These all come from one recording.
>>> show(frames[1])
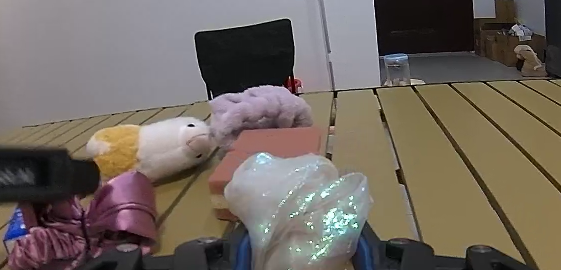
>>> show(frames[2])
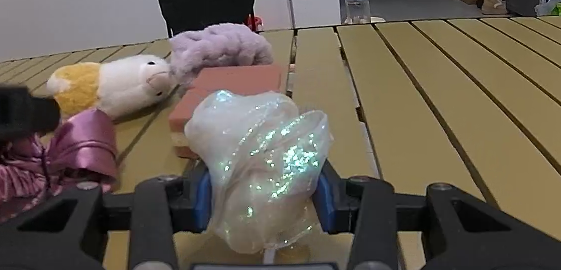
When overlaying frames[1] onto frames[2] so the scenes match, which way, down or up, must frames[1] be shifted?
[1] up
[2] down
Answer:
[1] up
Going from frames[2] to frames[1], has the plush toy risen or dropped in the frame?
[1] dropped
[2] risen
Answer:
[1] dropped
